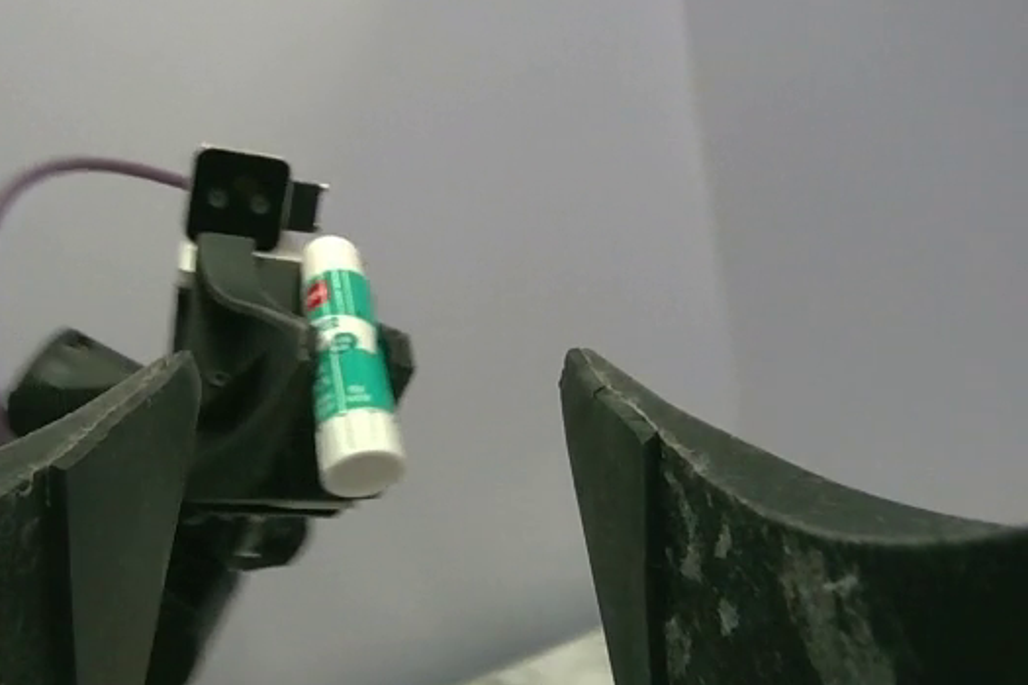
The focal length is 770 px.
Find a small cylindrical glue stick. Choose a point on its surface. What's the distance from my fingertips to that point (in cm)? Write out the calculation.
Where the fingertips would meet: pixel (377, 370), depth ≈ 14.9 cm
Small cylindrical glue stick: pixel (359, 451), depth ≈ 17.3 cm
Forward = object depth - fingertip depth = 17.3 - 14.9 = 2.4 cm
Right of the fingertips ≈ -0.5 cm
Down from the fingertips ≈ 2.1 cm
Straight-line distance = sqrt(forward^2 + right^2 + down^2) = sqrt(2.4^2 + (-0.5)^2 + 2.1^2) = 3.2 cm
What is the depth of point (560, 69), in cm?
80.7
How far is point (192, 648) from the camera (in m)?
0.33
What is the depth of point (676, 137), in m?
0.86
